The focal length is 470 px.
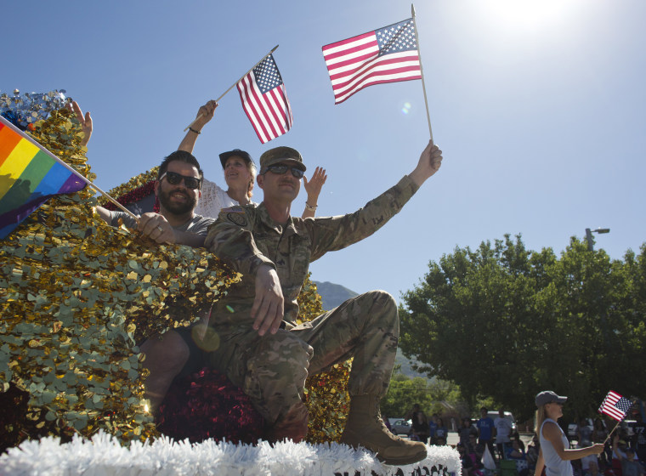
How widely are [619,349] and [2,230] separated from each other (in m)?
28.5

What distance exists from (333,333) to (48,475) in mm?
1745

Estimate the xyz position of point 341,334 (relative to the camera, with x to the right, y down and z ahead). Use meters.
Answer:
(0.11, 0.57, 2.76)

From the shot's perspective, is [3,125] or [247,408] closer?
[3,125]

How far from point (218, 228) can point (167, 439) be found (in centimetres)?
126

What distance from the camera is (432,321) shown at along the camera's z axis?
28.4 meters

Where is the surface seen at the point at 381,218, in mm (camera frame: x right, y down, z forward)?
(403, -132, 3254)

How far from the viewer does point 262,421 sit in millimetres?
2389

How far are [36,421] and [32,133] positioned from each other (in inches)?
47.8

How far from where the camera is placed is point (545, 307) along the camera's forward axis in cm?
2473

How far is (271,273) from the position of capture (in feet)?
7.50

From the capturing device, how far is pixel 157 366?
2.46 metres

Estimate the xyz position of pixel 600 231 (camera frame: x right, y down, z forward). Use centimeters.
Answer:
(1334, -31, 2259)

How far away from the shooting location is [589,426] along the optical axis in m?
16.7

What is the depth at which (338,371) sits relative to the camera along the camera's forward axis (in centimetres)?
333

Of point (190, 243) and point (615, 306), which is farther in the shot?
point (615, 306)

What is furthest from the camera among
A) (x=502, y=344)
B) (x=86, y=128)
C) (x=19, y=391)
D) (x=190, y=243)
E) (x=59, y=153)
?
(x=502, y=344)

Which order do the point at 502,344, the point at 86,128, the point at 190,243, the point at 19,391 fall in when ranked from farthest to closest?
the point at 502,344, the point at 86,128, the point at 190,243, the point at 19,391

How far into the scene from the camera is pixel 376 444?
7.93ft

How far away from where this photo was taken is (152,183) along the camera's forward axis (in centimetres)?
493

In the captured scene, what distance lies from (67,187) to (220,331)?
1144mm

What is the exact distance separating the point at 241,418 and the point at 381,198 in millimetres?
1720

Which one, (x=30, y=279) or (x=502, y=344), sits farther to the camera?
(x=502, y=344)
